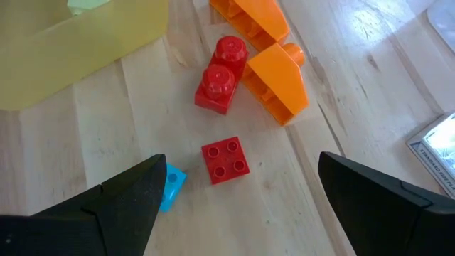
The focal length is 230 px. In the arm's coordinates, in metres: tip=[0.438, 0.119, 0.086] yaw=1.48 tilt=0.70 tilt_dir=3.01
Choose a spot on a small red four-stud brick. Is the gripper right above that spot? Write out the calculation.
Small red four-stud brick: at (224, 160)
Spot straight below the gripper: (234, 185)
Error right in the image: about -0.009 m
Error up in the image: about 0.017 m
Image right, in the arm's axes = (cos(yaw), sin(yaw)) = (cos(1.48), sin(1.48)) = (0.091, 0.996)
Image up, in the arm's axes = (-sin(yaw), cos(yaw)) = (-0.996, 0.091)
Move = error right * image right + error up * image up = -0.009 * (0.091, 0.996) + 0.017 * (-0.996, 0.091) = (-0.018, -0.007) m
Target = tip + move = (0.438, 0.119) + (-0.018, -0.007) = (0.420, 0.112) m
Distance to move = sqrt((-0.018)^2 + (-0.007)^2) = 0.019 m
Lined up (within 0.02 m)? 0.019 < 0.02, so yes
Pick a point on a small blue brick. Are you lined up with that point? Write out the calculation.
Small blue brick: at (172, 186)
Spot straight below the gripper: (234, 185)
Error right in the image: about -0.048 m
Error up in the image: about -0.003 m
Image right, in the arm's axes = (cos(yaw), sin(yaw)) = (cos(1.48), sin(1.48)) = (0.091, 0.996)
Image up, in the arm's axes = (-sin(yaw), cos(yaw)) = (-0.996, 0.091)
Move = error right * image right + error up * image up = -0.048 * (0.091, 0.996) + (-0.003) * (-0.996, 0.091) = (-0.001, -0.048) m
Target = tip + move = (0.438, 0.119) + (-0.001, -0.048) = (0.437, 0.071) m
Distance to move = sqrt((-0.001)^2 + (-0.048)^2) = 0.048 m
Lined up (within 0.02 m)? 0.048 >= 0.02, so no
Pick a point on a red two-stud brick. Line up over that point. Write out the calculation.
Red two-stud brick: at (221, 75)
Spot straight below the gripper: (234, 185)
Error right in the image: about -0.013 m
Error up in the image: about 0.083 m
Image right, in the arm's axes = (cos(yaw), sin(yaw)) = (cos(1.48), sin(1.48)) = (0.091, 0.996)
Image up, in the arm's axes = (-sin(yaw), cos(yaw)) = (-0.996, 0.091)
Move = error right * image right + error up * image up = -0.013 * (0.091, 0.996) + 0.083 * (-0.996, 0.091) = (-0.084, -0.005) m
Target = tip + move = (0.438, 0.119) + (-0.084, -0.005) = (0.354, 0.114) m
Distance to move = sqrt((-0.084)^2 + (-0.005)^2) = 0.084 m
Lined up before the move (within 0.02 m)? 0.084 >= 0.02, so no
